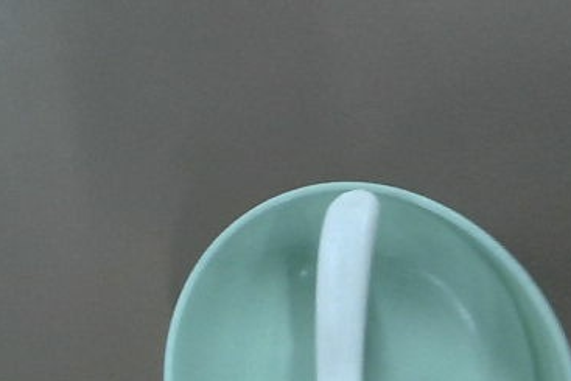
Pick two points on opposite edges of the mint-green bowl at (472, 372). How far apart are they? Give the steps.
Actual size ≈ 12.7 cm
Opposite edges: (170, 333), (562, 333)
Size in the image = 562 − 170 = 392 px
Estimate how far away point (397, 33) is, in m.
0.293
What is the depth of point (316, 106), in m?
0.302
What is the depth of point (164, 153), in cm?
32.6
